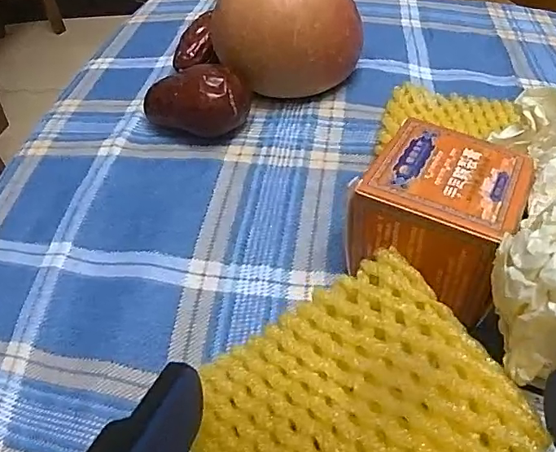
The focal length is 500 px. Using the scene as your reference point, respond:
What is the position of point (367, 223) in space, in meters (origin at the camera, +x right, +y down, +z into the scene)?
(0.027, -0.001, 0.149)

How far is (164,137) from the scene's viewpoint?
0.24m

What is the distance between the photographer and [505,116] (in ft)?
0.69

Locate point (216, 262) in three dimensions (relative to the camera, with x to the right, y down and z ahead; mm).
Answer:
(-23, 13, 186)

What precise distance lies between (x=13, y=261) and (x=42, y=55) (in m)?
1.65

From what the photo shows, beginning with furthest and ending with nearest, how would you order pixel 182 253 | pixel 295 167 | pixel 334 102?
1. pixel 334 102
2. pixel 295 167
3. pixel 182 253

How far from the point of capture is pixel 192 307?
0.17 m

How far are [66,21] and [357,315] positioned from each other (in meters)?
1.97

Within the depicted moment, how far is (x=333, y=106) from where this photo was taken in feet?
0.81

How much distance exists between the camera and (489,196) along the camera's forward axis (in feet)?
0.44

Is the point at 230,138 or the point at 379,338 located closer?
the point at 379,338

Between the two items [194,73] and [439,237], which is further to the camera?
[194,73]

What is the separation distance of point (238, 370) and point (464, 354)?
60mm

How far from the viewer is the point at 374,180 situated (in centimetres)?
14.6

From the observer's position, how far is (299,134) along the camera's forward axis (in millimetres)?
233

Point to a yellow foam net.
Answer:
(367, 430)

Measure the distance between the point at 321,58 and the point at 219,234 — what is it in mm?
96

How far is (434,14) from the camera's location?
319 mm

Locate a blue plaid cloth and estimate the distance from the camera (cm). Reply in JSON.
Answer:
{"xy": [74, 267], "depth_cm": 18.9}
